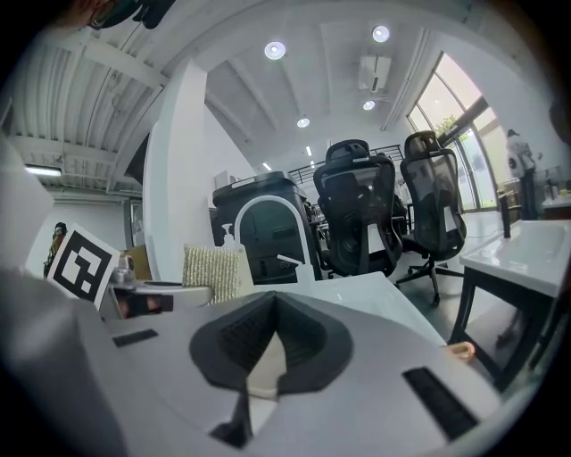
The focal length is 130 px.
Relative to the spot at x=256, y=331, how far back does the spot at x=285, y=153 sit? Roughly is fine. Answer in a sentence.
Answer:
It's 5276 millimetres deeper.
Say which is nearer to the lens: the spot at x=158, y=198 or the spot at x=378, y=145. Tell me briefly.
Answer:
The spot at x=158, y=198.
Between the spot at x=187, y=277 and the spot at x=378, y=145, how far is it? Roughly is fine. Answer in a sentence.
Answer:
It's about 7009 millimetres.
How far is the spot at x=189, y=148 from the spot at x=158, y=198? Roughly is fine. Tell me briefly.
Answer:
About 329 millimetres, straight-line.
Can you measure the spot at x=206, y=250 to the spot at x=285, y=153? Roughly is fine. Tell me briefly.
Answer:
roughly 6099 millimetres
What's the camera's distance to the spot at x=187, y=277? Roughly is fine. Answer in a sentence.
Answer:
That's 163 millimetres.
